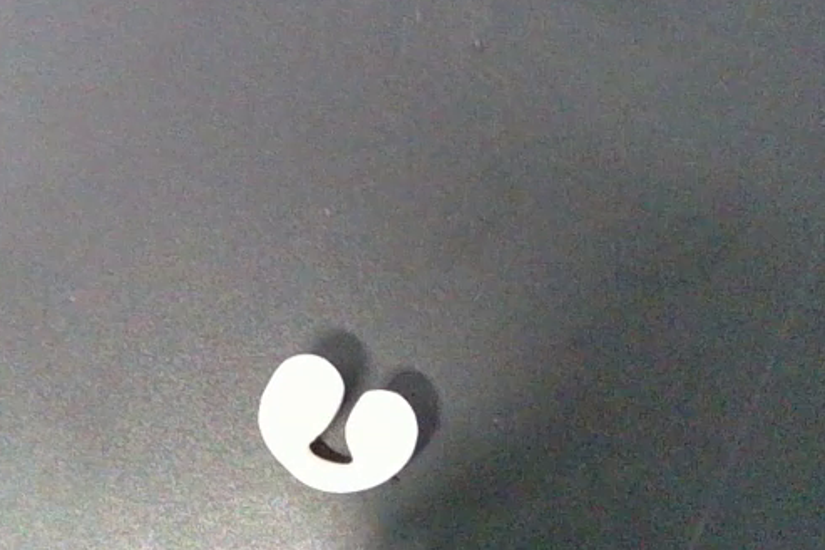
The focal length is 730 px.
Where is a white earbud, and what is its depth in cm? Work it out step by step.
Position in the image: (300, 405)
Edge pixels: (262, 396), (404, 464)
Apparent span = √((404 - 262)² + (464 - 396)²) = 157 px
Physical span ≈ 2.8 cm
Depth = focal length · physical span / apparent span = 730 · 2.8 / 157 = 13.0 cm
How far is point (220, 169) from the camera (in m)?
0.153
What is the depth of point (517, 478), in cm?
12.2
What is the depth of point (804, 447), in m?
0.107
